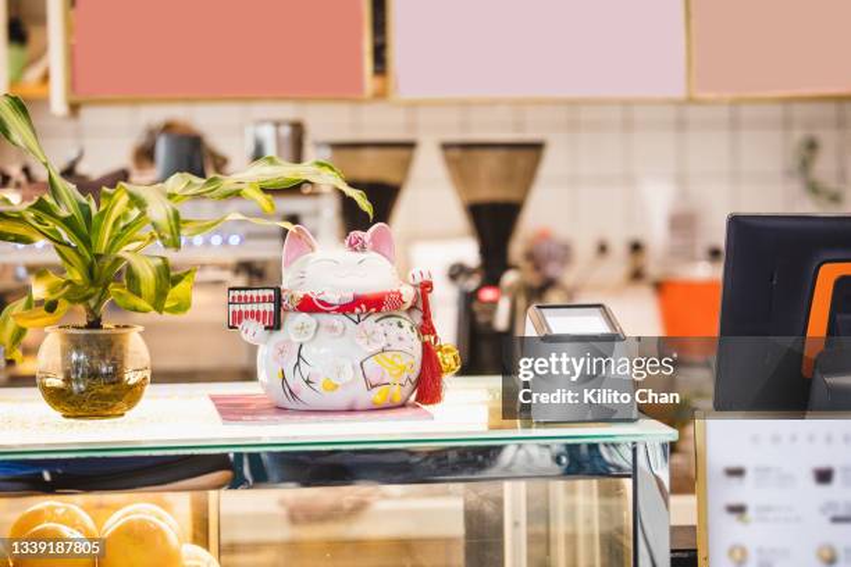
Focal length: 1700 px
How much distance separates the camera from the red tassel in meters? Use a full sentence.
From the viewpoint of this photo, the red tassel is 1.66 meters away.
Report the depth value at the maneki neko figurine. (Unit: meters) Use a full sentence.
In this image, the depth of the maneki neko figurine is roughly 1.59 meters.
Between the red tassel at (428, 355) and the metal coffee grinder at (492, 228), how far is it in meters? Use a full sentence.
The straight-line distance between the metal coffee grinder at (492, 228) and the red tassel at (428, 355) is 1.60 meters.
How far away does the orange container sit from the point where this was shot in meters? Use a full sentence.
From the viewpoint of this photo, the orange container is 3.58 meters away.
How far does the camera sit from pixel (306, 314) in meters? Use a full sentence.
Relative to the camera, pixel (306, 314) sits at a depth of 1.59 meters.
Give me the range from the camera to the metal coffee grinder at (492, 228). (Unit: meters) Use a full sentence.
From the lens, the metal coffee grinder at (492, 228) is about 3.24 meters away.
How much is the distance from the maneki neko figurine at (345, 327) to the orange container at (690, 306) in meters? Use a full sentence.
Taking depth into account, the maneki neko figurine at (345, 327) and the orange container at (690, 306) are 2.09 meters apart.
